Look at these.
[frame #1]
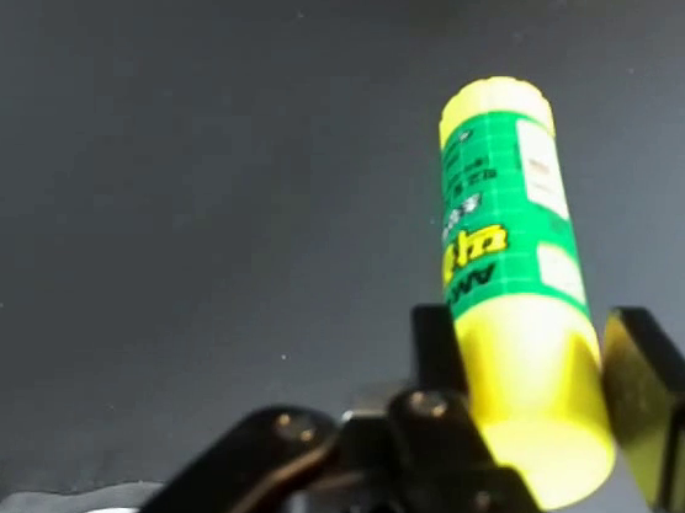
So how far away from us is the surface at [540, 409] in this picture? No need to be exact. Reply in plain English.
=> Approximately 0.15 m.
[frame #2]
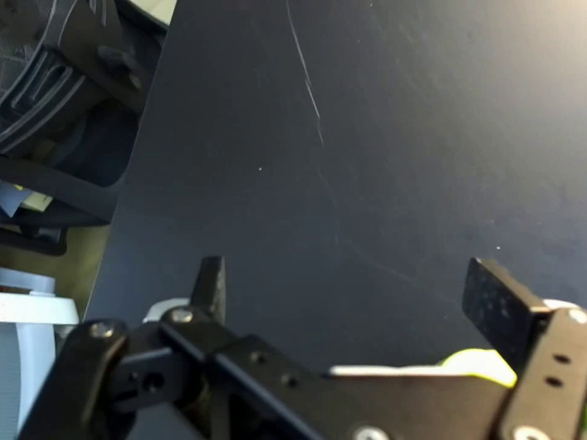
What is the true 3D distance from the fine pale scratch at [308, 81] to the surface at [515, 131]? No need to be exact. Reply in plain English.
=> I'd say 0.16 m.
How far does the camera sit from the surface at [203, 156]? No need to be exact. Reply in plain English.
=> It's 0.39 m away.
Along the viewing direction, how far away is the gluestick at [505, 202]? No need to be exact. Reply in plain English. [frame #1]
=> 0.19 m or so.
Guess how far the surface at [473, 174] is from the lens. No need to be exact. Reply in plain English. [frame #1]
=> Estimated at 0.20 m.
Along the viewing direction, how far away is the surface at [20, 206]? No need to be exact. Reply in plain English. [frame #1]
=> Looks like 0.37 m.
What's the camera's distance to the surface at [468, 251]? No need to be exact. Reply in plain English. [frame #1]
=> Close to 0.18 m.
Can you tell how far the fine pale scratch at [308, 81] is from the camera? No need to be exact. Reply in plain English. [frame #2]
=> Estimated at 0.38 m.
